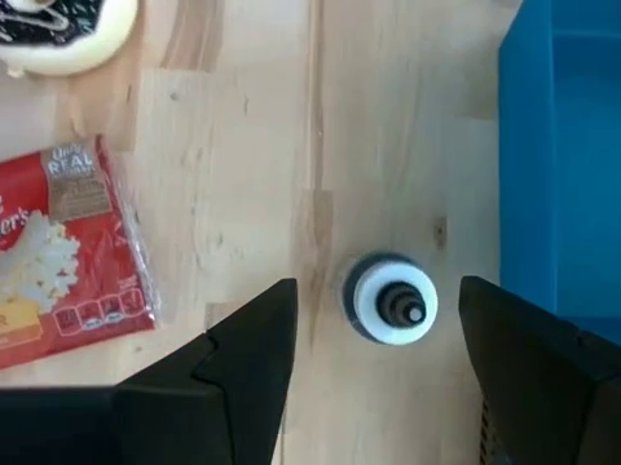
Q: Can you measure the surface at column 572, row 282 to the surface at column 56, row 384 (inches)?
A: 11.3 inches.
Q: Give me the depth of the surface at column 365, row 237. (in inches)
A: 9.2 inches.
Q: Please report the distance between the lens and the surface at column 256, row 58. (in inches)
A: 9.4 inches.
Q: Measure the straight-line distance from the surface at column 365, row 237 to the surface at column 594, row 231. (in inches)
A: 5.3 inches.
